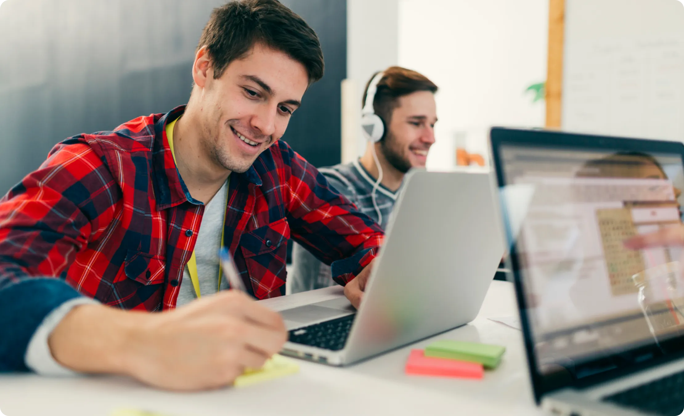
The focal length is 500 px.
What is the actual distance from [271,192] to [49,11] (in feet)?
10.4

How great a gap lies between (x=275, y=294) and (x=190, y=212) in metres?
0.30

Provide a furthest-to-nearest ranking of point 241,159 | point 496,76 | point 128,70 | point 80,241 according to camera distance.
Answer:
point 496,76, point 128,70, point 241,159, point 80,241

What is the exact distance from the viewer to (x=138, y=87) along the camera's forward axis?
306cm

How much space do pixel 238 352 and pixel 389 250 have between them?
194 mm

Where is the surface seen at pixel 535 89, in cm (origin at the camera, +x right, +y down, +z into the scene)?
(170, -104, 441)

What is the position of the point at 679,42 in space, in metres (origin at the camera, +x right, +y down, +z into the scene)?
(1.25, -0.61, 1.85)

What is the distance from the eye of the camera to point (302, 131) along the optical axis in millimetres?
2535

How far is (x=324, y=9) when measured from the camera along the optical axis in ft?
8.21

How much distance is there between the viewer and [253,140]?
3.75 ft

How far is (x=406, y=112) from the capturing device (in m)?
2.03

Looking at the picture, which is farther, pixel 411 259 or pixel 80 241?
pixel 80 241

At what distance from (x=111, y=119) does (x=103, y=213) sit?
8.58ft

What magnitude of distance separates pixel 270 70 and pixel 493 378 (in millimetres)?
812

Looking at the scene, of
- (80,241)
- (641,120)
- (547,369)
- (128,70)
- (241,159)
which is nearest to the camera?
(547,369)

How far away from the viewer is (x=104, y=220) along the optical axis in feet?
2.95

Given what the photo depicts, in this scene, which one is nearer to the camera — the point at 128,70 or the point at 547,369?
the point at 547,369

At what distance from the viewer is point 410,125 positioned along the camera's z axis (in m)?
2.03

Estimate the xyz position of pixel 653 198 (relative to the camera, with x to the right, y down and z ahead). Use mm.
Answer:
(388, -12, 624)

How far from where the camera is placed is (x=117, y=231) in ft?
3.13

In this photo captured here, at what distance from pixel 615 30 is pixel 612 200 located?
1.76 m

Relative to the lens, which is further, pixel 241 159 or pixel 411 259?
pixel 241 159

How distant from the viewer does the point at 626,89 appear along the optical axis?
195 centimetres
